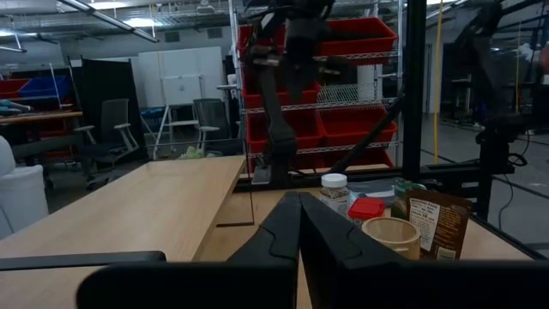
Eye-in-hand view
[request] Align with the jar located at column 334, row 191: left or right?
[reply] The jar located at column 334, row 191? right.
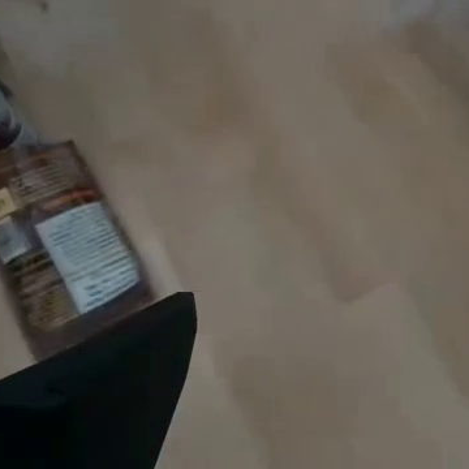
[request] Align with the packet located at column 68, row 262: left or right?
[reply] The packet located at column 68, row 262? left.
